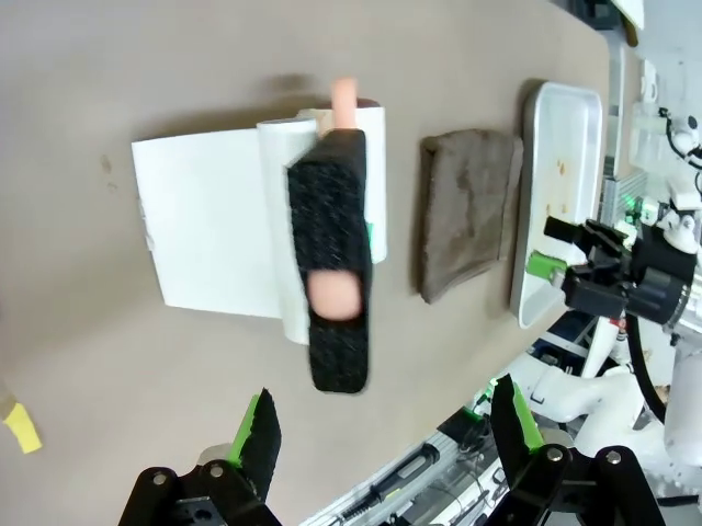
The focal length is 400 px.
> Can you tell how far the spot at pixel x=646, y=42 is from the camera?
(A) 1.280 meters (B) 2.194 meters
(B) 2.194 meters
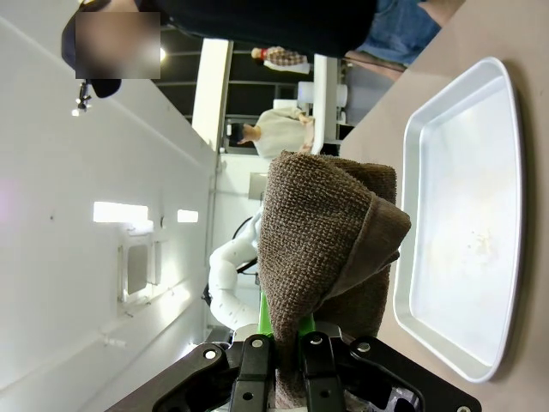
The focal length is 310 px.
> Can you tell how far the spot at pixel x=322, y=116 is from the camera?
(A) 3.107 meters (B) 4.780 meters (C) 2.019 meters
(C) 2.019 meters
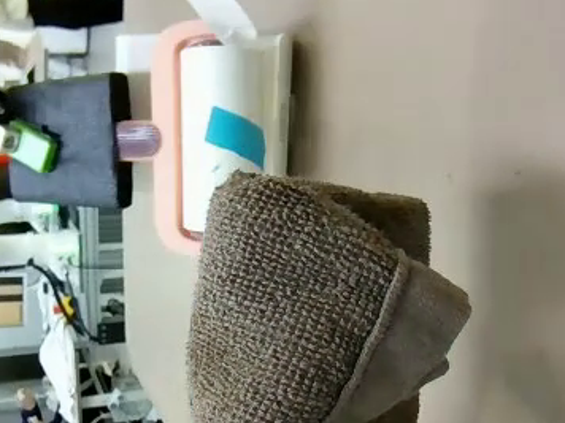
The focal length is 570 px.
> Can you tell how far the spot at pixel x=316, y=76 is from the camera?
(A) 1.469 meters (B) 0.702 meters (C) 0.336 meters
(C) 0.336 meters
